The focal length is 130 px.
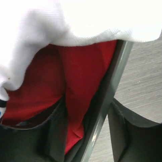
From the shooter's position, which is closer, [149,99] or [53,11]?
[53,11]

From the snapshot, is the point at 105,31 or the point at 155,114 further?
the point at 155,114

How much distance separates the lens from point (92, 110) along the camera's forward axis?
0.476ft

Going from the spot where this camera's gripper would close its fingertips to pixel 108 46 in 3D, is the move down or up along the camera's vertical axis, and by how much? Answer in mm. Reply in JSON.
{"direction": "up", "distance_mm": 52}

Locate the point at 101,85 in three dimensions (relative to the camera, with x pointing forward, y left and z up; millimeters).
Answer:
(137, -21, -4)

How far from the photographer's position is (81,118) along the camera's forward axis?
14.3 centimetres

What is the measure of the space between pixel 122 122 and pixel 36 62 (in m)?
0.12

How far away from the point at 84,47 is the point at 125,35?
0.128 ft

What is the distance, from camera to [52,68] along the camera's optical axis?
16.1 cm

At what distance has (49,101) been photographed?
0.17m

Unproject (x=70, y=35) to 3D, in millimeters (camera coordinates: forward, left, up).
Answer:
(108, 8, 37)

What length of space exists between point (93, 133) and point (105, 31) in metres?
0.10

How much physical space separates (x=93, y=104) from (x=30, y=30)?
0.302 ft

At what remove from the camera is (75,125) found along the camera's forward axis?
145 millimetres

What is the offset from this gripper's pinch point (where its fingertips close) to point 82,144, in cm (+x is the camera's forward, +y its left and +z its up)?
(0.1, 0.7, -5.4)

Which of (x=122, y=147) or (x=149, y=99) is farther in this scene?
(x=149, y=99)

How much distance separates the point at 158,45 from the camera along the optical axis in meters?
0.16

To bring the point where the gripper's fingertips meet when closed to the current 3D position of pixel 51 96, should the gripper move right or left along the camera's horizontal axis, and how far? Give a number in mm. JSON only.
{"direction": "left", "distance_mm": 45}

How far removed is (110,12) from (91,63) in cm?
4.8

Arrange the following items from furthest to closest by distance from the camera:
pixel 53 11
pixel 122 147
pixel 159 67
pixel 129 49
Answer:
pixel 159 67 > pixel 129 49 > pixel 53 11 > pixel 122 147

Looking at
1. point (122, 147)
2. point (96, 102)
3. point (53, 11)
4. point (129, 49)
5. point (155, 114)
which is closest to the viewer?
point (122, 147)

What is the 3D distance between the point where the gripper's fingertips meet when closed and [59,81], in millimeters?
42

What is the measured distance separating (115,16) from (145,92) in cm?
12.4

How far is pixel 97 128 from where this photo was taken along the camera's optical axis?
13.9 centimetres

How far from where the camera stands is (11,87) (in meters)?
0.11

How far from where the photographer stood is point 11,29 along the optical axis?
0.326 ft

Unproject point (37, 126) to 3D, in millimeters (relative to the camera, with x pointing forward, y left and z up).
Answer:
(64, 21, -21)
